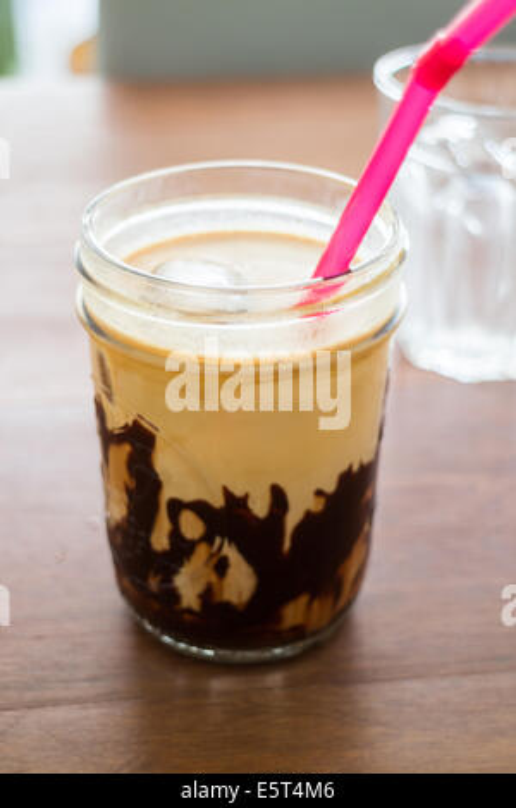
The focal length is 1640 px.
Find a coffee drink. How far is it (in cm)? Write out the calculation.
Position in the image: (238, 427)
Edge pixels: (224, 200), (248, 657)
Apparent size = √((248 − 224)² + (657 − 200)²) = 458 px
True size ≈ 10.8 cm
Distance from the camera = focal length × true size / apparent size = 1640 × 10.8 / 458 = 38.7 cm
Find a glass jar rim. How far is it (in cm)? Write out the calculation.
Position in the image: (250, 287)
Edge pixels: (85, 219), (401, 236)
Apparent size = √((401 − 85)² + (236 − 219)²) = 316 px
True size ≈ 7.3 cm
Distance from the camera = focal length × true size / apparent size = 1640 × 7.3 / 316 = 37.9 cm
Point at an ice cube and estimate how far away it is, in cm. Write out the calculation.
Position in the image: (208, 281)
Edge pixels: (155, 269), (243, 296)
Apparent size = √((243 − 155)² + (296 − 269)²) = 92 px
True size ≈ 2.2 cm
Distance from the camera = focal length × true size / apparent size = 1640 × 2.2 / 92 = 39.2 cm
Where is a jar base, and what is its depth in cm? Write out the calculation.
Position in the image: (241, 652)
Edge pixels: (148, 633), (336, 631)
Apparent size = √((336 − 148)² + (633 − 631)²) = 188 px
True size ≈ 4.7 cm
Distance from the camera = focal length × true size / apparent size = 1640 × 4.7 / 188 = 41.0 cm
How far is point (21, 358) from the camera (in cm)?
51.3
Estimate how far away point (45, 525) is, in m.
0.45
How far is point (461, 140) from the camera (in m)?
0.52
